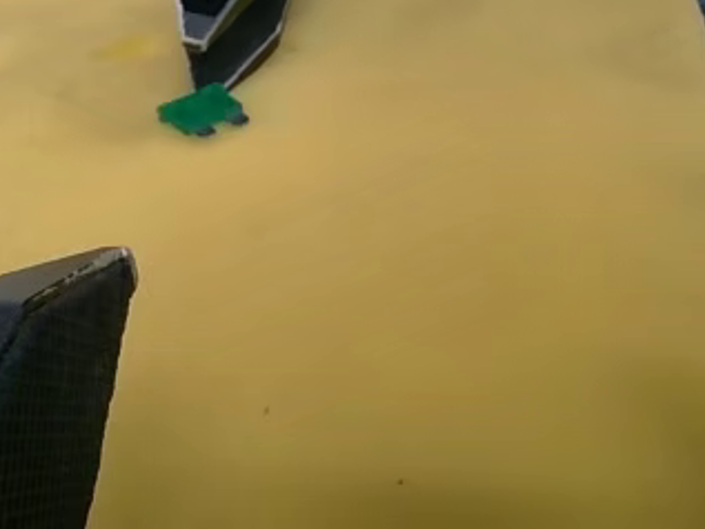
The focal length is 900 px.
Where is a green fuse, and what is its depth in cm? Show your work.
Pixel: (203, 110)
Edge pixels: (170, 124), (237, 101)
Apparent size = √((237 - 170)² + (124 - 101)²) = 71 px
True size ≈ 1.8 cm
Distance = focal length · true size / apparent size = 900 · 1.8 / 71 = 22.8 cm
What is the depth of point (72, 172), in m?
0.206
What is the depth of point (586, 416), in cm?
12.6
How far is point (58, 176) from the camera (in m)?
0.205
